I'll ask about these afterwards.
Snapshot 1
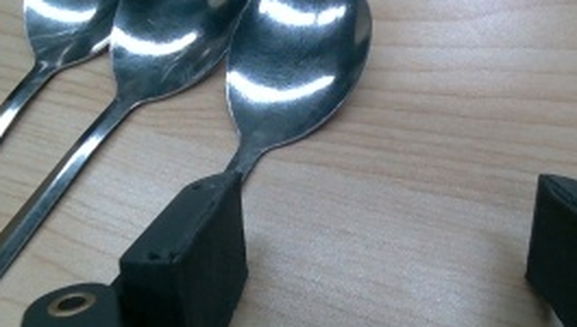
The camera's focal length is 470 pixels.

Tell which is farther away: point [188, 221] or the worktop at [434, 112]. The worktop at [434, 112]
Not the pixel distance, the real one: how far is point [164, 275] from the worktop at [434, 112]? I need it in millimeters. 87 millimetres
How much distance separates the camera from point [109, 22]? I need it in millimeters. 140 millimetres
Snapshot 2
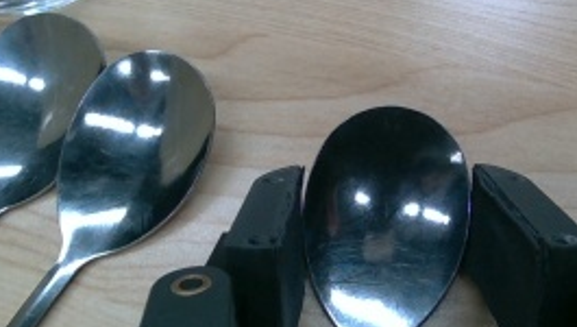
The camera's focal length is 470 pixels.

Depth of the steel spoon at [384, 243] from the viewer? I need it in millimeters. 88 millimetres
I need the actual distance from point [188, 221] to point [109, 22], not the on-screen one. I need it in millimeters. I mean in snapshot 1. 88 millimetres
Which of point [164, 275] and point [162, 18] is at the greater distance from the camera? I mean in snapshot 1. Point [162, 18]
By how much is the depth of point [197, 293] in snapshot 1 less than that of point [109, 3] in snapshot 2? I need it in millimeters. 92 millimetres
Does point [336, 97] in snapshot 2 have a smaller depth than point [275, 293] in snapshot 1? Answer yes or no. No
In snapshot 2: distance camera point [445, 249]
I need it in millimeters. 86 millimetres
